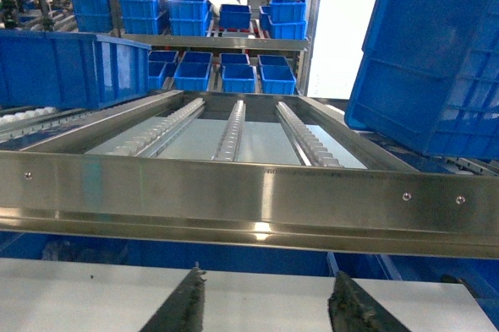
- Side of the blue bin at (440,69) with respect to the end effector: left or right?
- right
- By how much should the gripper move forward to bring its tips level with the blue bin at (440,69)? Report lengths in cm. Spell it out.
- thirty-seven centimetres
